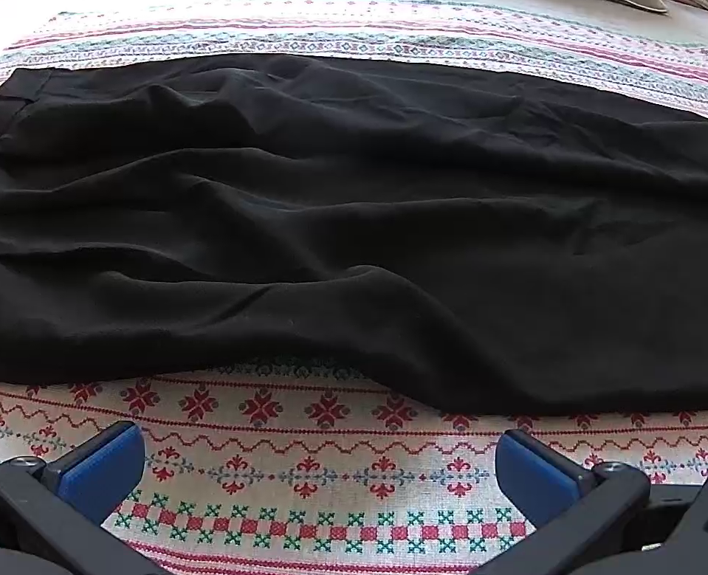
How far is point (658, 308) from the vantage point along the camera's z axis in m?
0.27

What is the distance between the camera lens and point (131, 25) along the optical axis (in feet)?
2.02

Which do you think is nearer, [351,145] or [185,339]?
[185,339]

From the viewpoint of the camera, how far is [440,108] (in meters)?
0.42

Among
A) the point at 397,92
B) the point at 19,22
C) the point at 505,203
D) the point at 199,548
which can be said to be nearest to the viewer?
the point at 199,548

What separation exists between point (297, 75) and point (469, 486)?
369 millimetres

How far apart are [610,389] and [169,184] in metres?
0.27

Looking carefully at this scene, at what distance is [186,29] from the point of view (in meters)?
0.58

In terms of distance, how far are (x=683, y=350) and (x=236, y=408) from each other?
22.1cm

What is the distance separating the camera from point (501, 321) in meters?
0.26

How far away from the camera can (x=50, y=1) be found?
776mm

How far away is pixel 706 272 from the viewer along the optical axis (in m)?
0.29

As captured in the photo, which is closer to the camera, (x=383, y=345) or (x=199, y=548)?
(x=199, y=548)

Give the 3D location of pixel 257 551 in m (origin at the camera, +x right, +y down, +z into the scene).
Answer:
(-0.034, 0.096, 0.182)

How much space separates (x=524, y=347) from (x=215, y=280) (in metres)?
0.15

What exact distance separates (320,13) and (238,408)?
1.811 feet

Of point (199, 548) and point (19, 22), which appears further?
point (19, 22)

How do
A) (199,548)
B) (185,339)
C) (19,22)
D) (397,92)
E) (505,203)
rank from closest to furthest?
1. (199,548)
2. (185,339)
3. (505,203)
4. (397,92)
5. (19,22)

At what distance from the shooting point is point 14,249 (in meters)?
0.28

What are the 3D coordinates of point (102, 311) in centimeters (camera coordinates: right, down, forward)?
(-12.3, 1.2, 24.9)

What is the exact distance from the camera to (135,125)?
1.166 ft

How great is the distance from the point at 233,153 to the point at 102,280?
0.13 metres

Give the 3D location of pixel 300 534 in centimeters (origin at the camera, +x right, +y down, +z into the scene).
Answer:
(-1.9, 9.1, 18.8)
